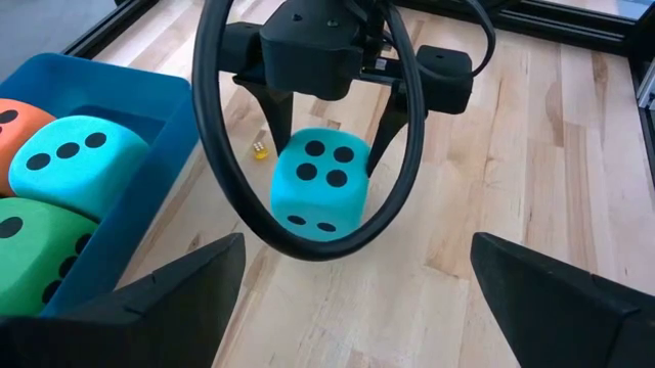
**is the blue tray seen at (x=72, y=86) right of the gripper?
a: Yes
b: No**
b: No

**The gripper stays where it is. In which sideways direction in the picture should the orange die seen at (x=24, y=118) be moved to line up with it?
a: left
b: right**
b: right

